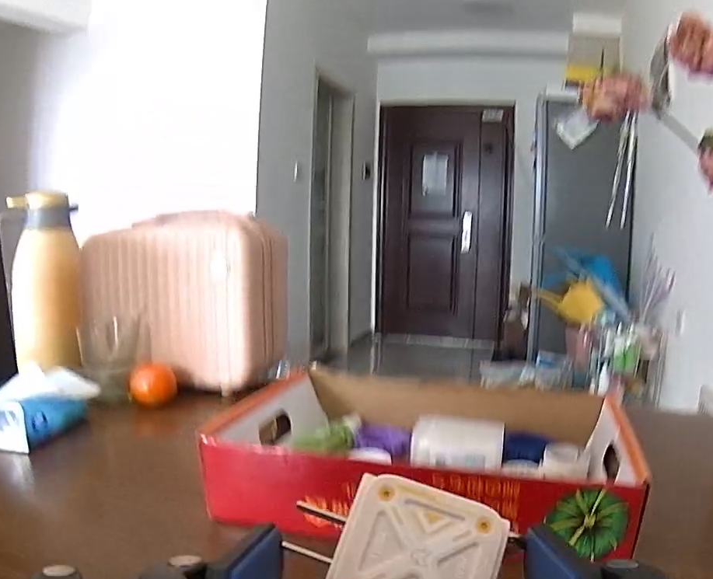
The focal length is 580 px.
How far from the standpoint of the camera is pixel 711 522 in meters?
0.390

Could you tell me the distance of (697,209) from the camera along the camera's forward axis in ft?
5.534

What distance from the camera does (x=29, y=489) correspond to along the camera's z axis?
462 millimetres

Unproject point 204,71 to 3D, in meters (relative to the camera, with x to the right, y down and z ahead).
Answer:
(-0.865, -1.267, 3.062)

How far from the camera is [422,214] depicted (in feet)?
16.537

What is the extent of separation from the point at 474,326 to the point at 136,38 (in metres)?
3.565

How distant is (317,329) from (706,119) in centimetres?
315.0

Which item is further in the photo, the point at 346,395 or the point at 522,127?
the point at 522,127

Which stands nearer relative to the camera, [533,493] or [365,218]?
[533,493]

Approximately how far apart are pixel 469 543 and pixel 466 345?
4.883 m

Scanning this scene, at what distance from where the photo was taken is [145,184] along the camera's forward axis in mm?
3225

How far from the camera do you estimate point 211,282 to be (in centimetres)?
75.5

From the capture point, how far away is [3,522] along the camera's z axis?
1.293ft

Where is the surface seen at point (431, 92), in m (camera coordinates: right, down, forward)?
(0.622, -1.766, 4.911)

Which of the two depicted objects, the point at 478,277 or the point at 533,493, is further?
the point at 478,277

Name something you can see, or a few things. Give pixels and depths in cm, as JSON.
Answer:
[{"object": "white square plug adapter", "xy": [415, 561], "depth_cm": 11.9}, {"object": "box", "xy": [427, 499], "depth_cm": 13.2}]

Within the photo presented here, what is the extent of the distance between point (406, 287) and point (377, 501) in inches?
198.07

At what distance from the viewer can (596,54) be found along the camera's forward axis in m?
3.453
